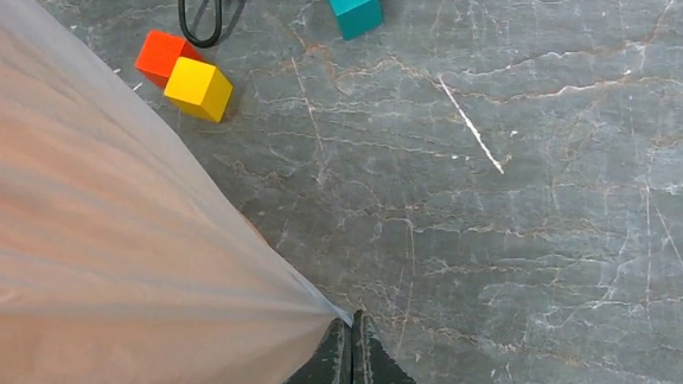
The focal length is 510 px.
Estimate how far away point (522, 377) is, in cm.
26.5
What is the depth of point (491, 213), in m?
0.278
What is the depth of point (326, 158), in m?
0.298
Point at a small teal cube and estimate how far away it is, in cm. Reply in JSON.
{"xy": [352, 12], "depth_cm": 28.4}
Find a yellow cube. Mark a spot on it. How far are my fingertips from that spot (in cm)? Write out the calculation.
Where the fingertips would meet: at (353, 326), depth: about 15.0 cm
Yellow cube: at (199, 88), depth: about 28.9 cm
Ahead = object depth - fingertip depth = 28.9 - 15.0 = 13.9 cm
Right of the fingertips: about -8.9 cm
Down from the fingertips: about -11.9 cm
Total distance = sqrt(ahead^2 + right^2 + down^2) = sqrt(13.9^2 + (-8.9)^2 + (-11.9)^2) = 20.3 cm
